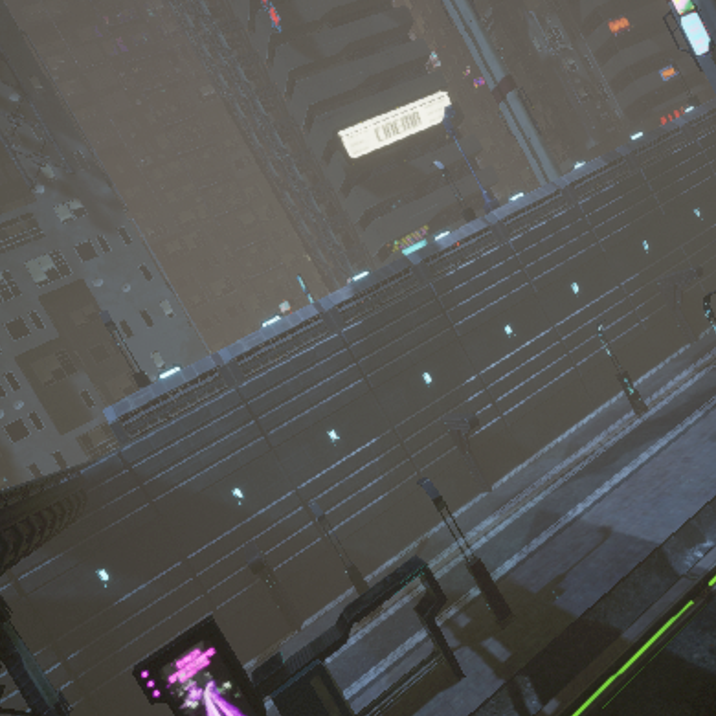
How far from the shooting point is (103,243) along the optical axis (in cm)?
4412

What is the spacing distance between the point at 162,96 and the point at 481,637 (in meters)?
69.6

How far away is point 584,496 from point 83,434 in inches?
1323

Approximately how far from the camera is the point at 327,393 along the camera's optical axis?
105 feet

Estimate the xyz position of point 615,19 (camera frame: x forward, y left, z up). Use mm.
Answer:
(50381, -23800, 31268)

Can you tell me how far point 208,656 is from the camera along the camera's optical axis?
17.8 m

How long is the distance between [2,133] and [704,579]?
46587 mm

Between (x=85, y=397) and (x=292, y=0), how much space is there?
33.6 meters

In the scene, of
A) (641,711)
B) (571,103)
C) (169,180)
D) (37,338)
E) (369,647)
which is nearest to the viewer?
(641,711)

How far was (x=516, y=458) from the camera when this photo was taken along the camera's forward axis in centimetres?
3410

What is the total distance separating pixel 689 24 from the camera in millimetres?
24784

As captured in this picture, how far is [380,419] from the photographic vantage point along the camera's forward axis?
3256 centimetres

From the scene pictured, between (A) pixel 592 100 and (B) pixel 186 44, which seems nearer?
(A) pixel 592 100

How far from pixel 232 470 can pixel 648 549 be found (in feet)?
64.5

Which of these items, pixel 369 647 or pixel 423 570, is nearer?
pixel 423 570

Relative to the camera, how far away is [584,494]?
1009 inches

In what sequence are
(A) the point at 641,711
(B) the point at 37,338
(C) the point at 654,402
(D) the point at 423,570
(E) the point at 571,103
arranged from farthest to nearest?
(E) the point at 571,103
(B) the point at 37,338
(C) the point at 654,402
(D) the point at 423,570
(A) the point at 641,711

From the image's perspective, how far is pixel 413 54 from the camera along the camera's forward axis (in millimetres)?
47762

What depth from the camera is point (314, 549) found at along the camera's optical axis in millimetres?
31002

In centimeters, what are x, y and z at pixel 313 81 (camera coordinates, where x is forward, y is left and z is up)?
(4563, 326, 2146)

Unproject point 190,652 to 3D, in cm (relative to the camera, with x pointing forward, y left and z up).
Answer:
(1777, 461, -832)

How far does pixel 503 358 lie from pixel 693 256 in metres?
16.8

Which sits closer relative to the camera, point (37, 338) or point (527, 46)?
point (37, 338)
